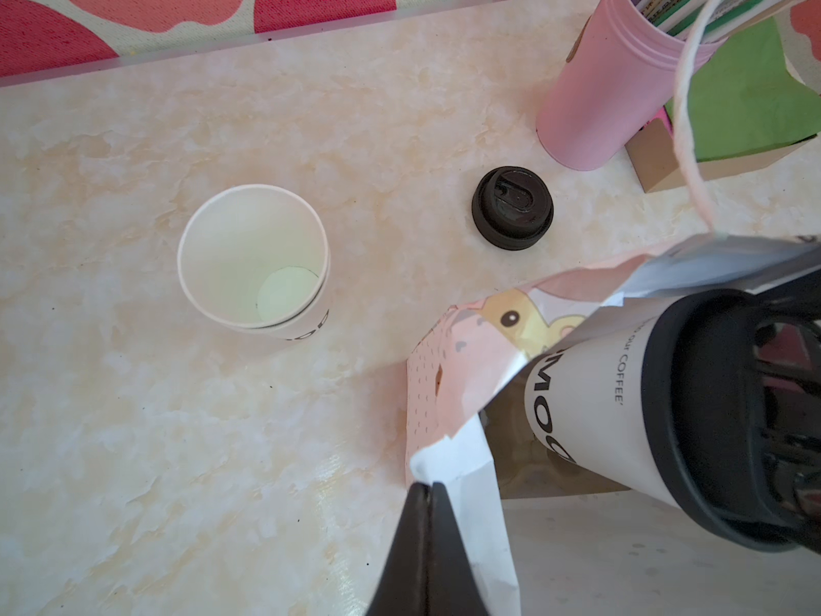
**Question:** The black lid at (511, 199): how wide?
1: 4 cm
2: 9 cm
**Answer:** 2: 9 cm

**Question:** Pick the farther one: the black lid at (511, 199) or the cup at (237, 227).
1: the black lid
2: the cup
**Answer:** 1: the black lid

